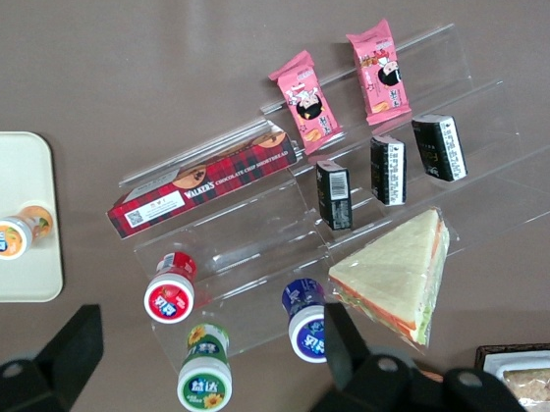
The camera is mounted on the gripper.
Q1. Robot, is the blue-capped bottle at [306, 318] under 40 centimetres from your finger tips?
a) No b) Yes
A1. b) Yes

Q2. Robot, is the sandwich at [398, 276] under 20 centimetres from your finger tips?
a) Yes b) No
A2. b) No

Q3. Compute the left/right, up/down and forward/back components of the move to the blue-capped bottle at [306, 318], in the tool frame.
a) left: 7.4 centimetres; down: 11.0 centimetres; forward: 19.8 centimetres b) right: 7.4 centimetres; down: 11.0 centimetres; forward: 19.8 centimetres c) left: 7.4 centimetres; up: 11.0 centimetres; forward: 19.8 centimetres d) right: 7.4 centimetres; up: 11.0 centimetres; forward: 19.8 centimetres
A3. b) right: 7.4 centimetres; down: 11.0 centimetres; forward: 19.8 centimetres

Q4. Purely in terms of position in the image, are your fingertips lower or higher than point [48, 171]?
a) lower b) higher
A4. a) lower

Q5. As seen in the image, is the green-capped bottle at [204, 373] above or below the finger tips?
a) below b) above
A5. a) below

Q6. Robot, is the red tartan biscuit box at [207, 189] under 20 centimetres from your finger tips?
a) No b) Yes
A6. a) No

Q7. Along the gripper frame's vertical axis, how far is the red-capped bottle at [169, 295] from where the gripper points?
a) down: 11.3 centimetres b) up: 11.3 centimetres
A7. a) down: 11.3 centimetres

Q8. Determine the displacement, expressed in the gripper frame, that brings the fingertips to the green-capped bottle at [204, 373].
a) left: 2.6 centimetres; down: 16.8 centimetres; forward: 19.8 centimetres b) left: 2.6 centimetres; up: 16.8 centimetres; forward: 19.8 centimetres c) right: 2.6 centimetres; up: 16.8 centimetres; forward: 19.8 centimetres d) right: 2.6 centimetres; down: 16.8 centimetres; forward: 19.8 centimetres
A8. a) left: 2.6 centimetres; down: 16.8 centimetres; forward: 19.8 centimetres

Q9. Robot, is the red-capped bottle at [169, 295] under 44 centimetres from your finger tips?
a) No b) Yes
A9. b) Yes

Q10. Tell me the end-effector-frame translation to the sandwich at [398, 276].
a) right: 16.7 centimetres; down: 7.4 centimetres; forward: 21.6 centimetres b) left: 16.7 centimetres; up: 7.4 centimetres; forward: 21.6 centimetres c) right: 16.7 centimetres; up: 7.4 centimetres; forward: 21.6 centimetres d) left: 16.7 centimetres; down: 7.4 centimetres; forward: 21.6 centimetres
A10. a) right: 16.7 centimetres; down: 7.4 centimetres; forward: 21.6 centimetres

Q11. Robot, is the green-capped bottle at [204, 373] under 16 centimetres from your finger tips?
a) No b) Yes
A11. a) No

